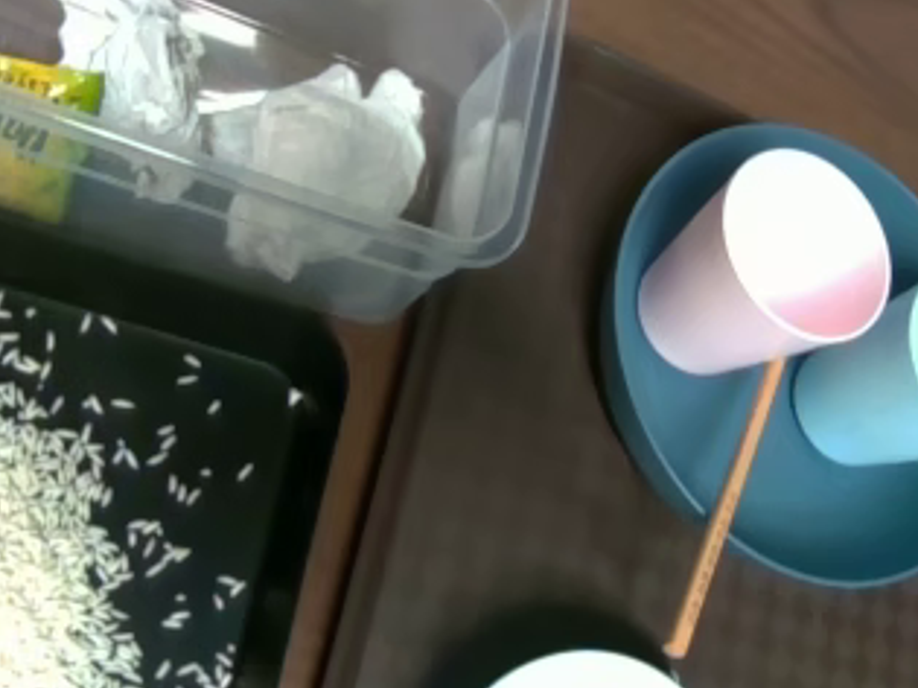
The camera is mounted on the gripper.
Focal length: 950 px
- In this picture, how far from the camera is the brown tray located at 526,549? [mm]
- 378 millimetres.
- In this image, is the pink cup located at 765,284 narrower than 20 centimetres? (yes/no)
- Yes.
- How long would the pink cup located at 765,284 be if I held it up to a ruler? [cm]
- 9.7 centimetres.
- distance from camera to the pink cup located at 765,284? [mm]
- 355 millimetres.
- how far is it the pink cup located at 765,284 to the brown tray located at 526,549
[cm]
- 13.7 centimetres.
